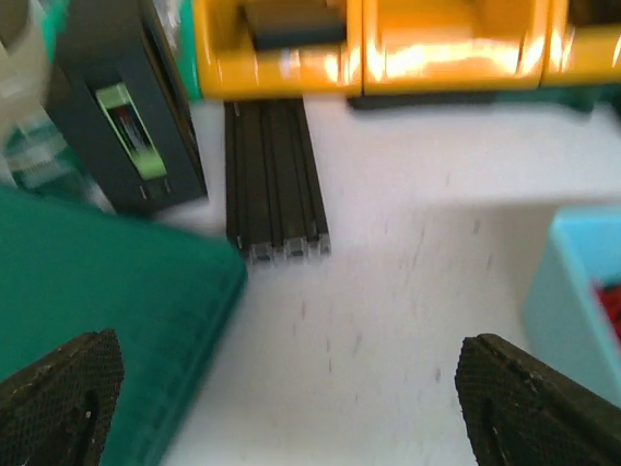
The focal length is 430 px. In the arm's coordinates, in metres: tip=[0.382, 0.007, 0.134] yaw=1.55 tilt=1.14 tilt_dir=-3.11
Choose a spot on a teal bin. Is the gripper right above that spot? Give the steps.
Teal bin: pixel (571, 334)
Spot straight below the gripper: (327, 459)
Gap right in the image ≈ 0.100 m
Gap up in the image ≈ 0.032 m
Image right, in the arm's axes = (cos(yaw), sin(yaw)) = (cos(1.55), sin(1.55)) = (0.021, 1.000)
Image up, in the arm's axes = (-sin(yaw), cos(yaw)) = (-1.000, 0.021)
Move = gap right * image right + gap up * image up = 0.100 * (0.021, 1.000) + 0.032 * (-1.000, 0.021) = (-0.030, 0.101) m
Target = tip + move = (0.382, 0.007) + (-0.030, 0.101) = (0.352, 0.108) m
Distance to move = sqrt((-0.030)^2 + 0.101^2) = 0.105 m
Lined up (within 0.02 m)? 0.105 >= 0.02, so no
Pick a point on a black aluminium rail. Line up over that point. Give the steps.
Black aluminium rail: pixel (277, 219)
Spot straight below the gripper: (327, 459)
Gap right in the image ≈ -0.022 m
Gap up in the image ≈ 0.124 m
Image right, in the arm's axes = (cos(yaw), sin(yaw)) = (cos(1.55), sin(1.55)) = (0.021, 1.000)
Image up, in the arm's axes = (-sin(yaw), cos(yaw)) = (-1.000, 0.021)
Move = gap right * image right + gap up * image up = -0.022 * (0.021, 1.000) + 0.124 * (-1.000, 0.021) = (-0.124, -0.019) m
Target = tip + move = (0.382, 0.007) + (-0.124, -0.019) = (0.258, -0.012) m
Distance to move = sqrt((-0.124)^2 + (-0.019)^2) = 0.125 m
Already lined up (within 0.02 m)? 0.125 >= 0.02, so no
